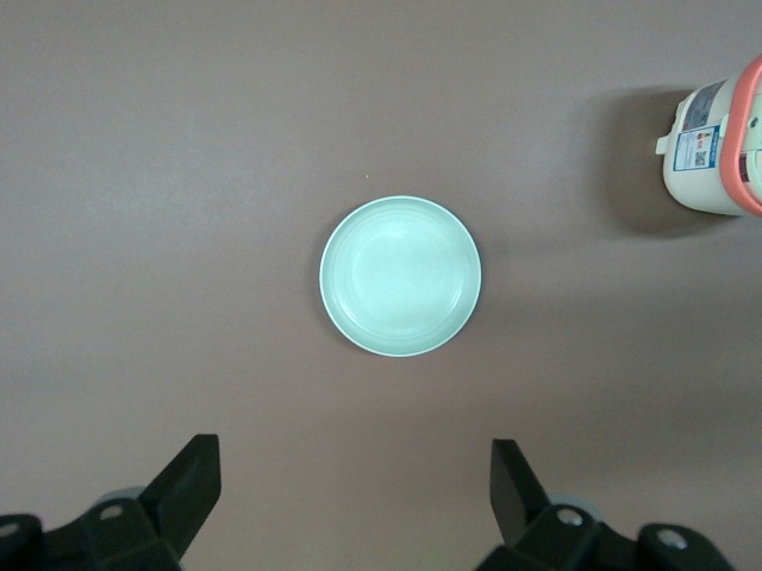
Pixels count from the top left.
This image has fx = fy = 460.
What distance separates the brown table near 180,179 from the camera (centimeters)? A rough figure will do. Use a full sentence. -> Seen from the camera, the brown table near 180,179 lies at a depth of 52 cm.
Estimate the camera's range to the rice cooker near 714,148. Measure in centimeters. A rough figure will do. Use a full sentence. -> The camera is separated from the rice cooker near 714,148 by 44 cm.
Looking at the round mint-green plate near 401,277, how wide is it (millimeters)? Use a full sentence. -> The true width of the round mint-green plate near 401,277 is 188 mm.
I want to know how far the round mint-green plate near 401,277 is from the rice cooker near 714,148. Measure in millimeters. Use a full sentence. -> A straight line from the round mint-green plate near 401,277 to the rice cooker near 714,148 would be 336 mm long.
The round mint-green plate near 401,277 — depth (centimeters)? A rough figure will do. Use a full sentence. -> From where the picture was taken, the round mint-green plate near 401,277 is about 55 cm away.
